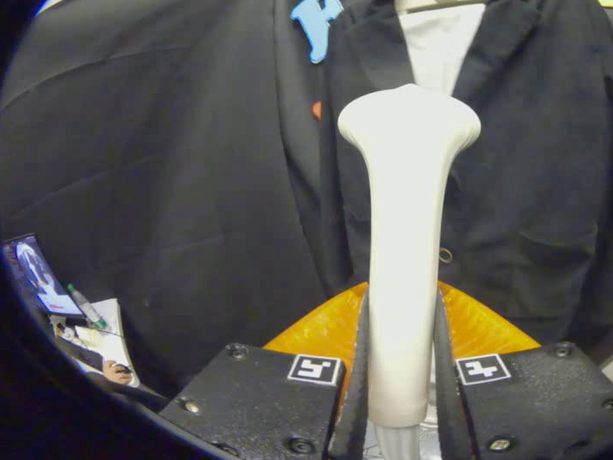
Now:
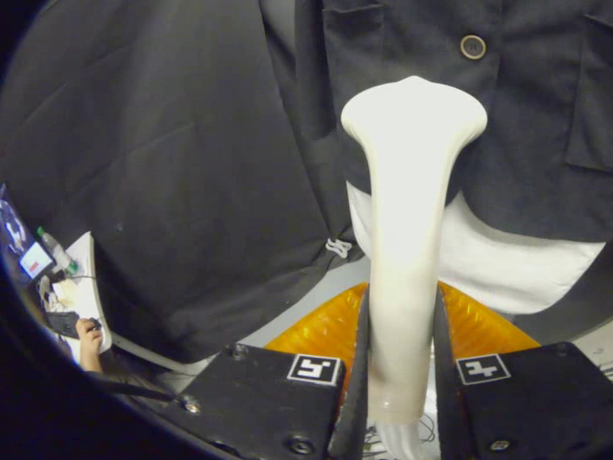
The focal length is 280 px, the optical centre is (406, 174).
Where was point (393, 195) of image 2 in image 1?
moved
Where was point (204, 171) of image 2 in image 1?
[233, 275]
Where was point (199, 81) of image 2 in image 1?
[231, 202]
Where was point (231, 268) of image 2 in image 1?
hidden
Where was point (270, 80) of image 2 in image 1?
[290, 207]
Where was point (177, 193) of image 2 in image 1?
[208, 288]
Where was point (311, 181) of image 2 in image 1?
[324, 291]
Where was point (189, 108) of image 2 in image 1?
[222, 223]
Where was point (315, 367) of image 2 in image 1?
on the gripper
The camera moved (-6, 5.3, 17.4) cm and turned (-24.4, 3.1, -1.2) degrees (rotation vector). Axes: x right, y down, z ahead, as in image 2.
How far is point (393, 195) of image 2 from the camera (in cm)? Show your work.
In image 1: it moved, so can't triangulate
Depth ≈ 13.6 cm
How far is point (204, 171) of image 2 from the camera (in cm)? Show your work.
In image 1: (233, 275)
Lens distortion: too large to triangulate
Depth ≈ 68.4 cm
